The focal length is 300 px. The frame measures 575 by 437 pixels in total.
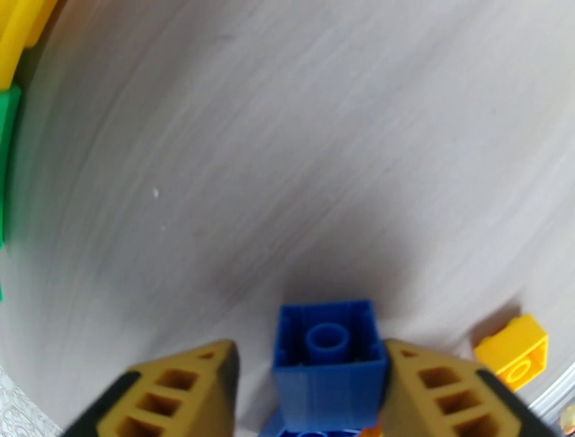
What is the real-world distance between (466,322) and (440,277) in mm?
30

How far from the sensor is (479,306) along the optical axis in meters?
0.099

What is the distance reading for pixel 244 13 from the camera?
7.1 cm

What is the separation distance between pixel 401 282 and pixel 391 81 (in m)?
0.064

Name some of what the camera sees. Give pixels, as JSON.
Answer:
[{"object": "blue brick", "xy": [328, 359]}]

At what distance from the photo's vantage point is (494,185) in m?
0.083

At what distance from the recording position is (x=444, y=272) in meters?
0.094

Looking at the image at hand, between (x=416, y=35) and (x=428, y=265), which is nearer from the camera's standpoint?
(x=416, y=35)

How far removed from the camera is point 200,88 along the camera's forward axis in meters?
0.079

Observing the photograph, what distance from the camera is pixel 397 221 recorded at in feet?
0.291

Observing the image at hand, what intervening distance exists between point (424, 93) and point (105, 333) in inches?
6.54

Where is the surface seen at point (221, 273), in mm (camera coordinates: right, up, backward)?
(-27, -21, -97)

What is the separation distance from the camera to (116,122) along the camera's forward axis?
0.082 meters

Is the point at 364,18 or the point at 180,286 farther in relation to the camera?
the point at 180,286

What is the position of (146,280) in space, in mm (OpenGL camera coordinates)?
(-58, -27, -100)

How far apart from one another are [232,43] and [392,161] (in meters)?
0.057

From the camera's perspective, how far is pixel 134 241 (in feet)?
0.313
